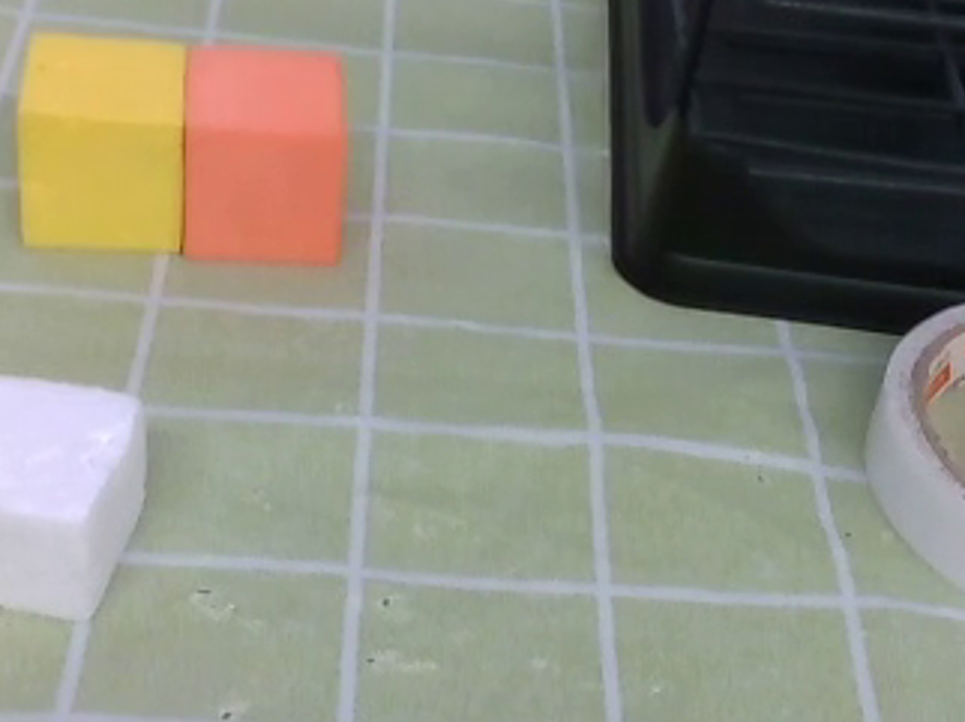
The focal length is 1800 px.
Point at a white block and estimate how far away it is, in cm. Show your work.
Pixel: (19, 486)
Edges: (2, 608), (45, 381)
Size in pixels = √((45 − 2)² + (608 − 381)²) = 231 px
Real size ≈ 4.3 cm
Depth = focal length × real size / size in pixels = 1800 × 4.3 / 231 = 33.5 cm
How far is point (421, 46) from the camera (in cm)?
50.9
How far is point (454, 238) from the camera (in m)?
0.438
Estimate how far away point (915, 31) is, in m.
0.501
